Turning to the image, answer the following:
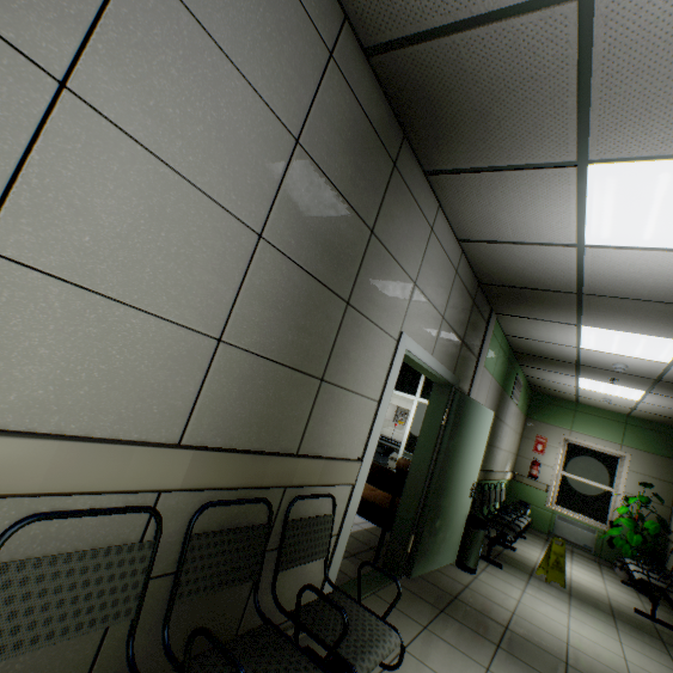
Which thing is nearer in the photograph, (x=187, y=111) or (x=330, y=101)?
(x=187, y=111)

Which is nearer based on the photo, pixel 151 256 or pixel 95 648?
pixel 151 256

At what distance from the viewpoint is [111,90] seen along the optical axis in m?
1.09

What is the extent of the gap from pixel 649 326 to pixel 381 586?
12.5 ft

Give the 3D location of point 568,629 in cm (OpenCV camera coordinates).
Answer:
(251, 317, 432)

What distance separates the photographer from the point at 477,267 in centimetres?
403

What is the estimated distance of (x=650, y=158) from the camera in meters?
2.08

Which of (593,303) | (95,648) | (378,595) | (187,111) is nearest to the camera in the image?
(187,111)

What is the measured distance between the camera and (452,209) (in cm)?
313

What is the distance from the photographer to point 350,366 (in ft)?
8.19

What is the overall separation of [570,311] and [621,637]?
384 centimetres

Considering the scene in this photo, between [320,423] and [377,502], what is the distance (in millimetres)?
2649

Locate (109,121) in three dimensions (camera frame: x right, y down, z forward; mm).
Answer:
(-676, -640, 1101)

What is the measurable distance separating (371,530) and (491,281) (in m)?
3.63

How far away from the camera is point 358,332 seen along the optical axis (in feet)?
8.16

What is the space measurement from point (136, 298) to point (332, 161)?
1.23 metres

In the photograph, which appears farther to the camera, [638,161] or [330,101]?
[638,161]

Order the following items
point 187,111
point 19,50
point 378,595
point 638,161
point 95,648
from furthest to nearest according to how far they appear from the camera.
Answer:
point 378,595 → point 638,161 → point 95,648 → point 187,111 → point 19,50

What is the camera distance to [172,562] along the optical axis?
63.9 inches

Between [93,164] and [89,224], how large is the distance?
174mm

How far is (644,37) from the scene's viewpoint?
152cm

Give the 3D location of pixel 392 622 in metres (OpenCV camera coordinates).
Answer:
(0.45, 2.30, 3.18)

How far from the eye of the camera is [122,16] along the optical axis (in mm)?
1073
